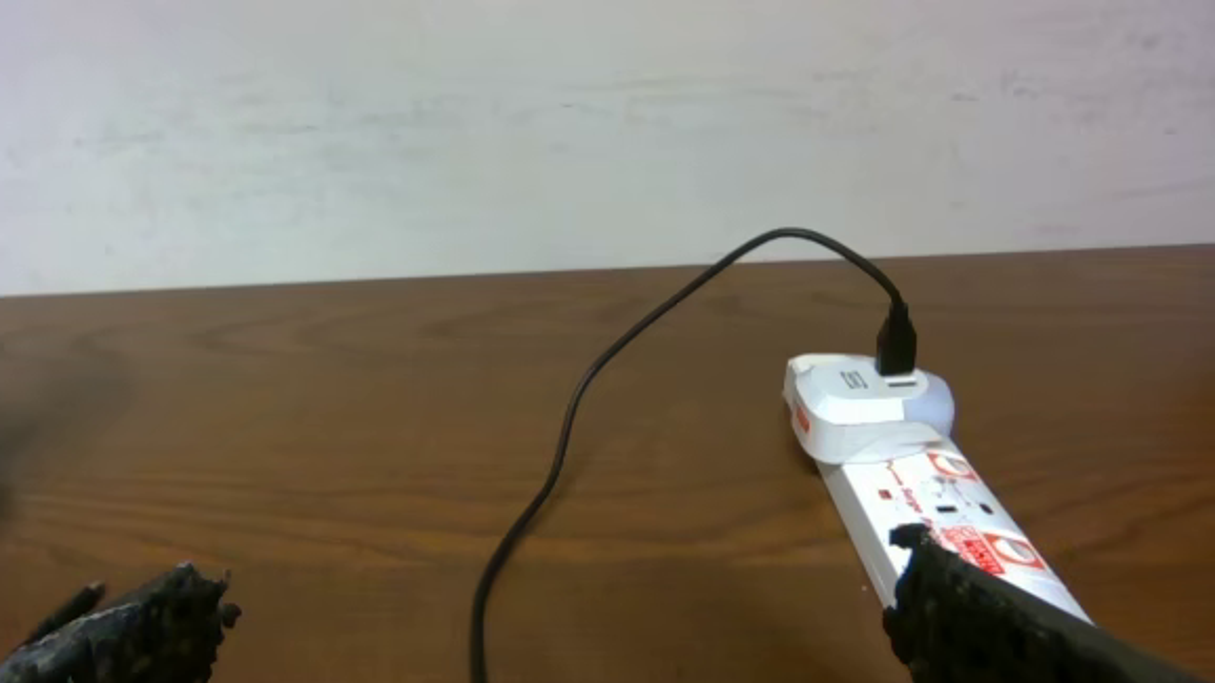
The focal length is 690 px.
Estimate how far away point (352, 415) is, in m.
0.445
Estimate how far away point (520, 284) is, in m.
0.596
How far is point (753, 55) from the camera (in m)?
0.515
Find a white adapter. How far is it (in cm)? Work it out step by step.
Location: (871, 419)
Opposite edges: (853, 541), (973, 469)
Span in pixels = √((973 - 853)² + (541 - 469)²) = 140 px
Actual span ≈ 6.5 cm
Distance = focal length · actual span / span in pixels = 690 · 6.5 / 140 = 32.0 cm
